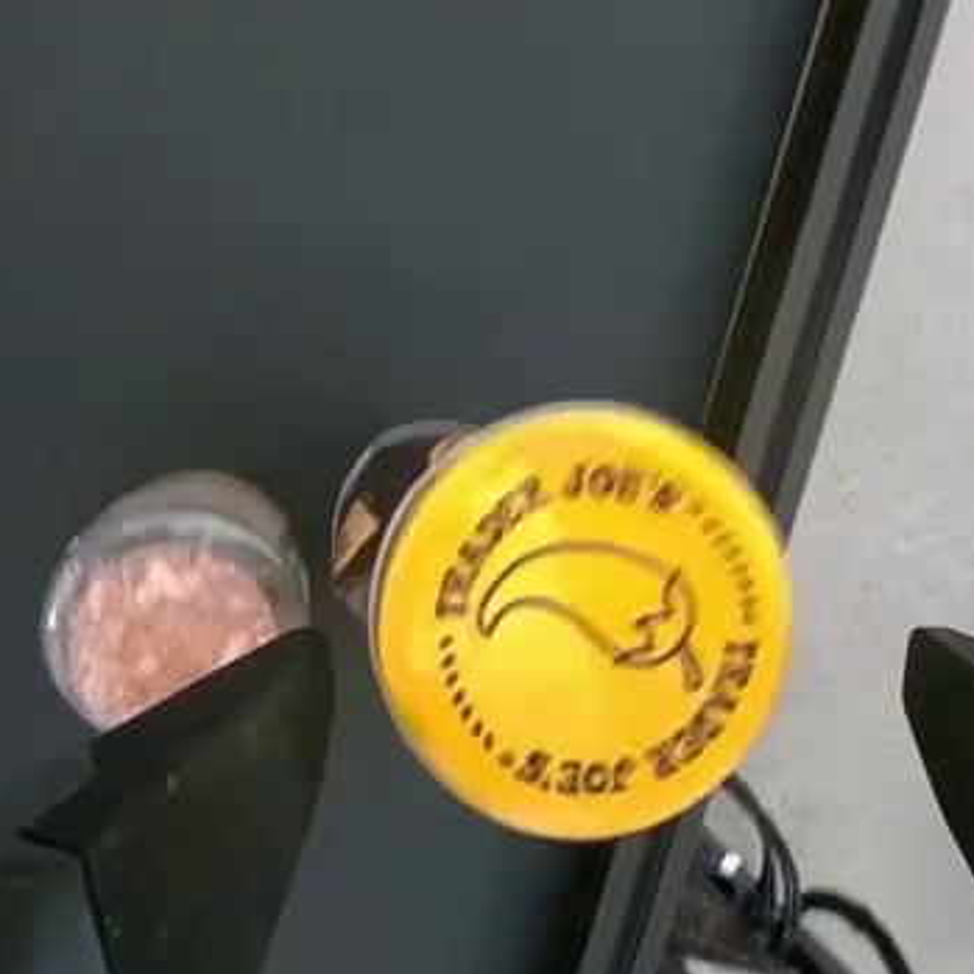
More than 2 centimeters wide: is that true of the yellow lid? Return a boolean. True
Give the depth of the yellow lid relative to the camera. Roughly 10.2 centimeters
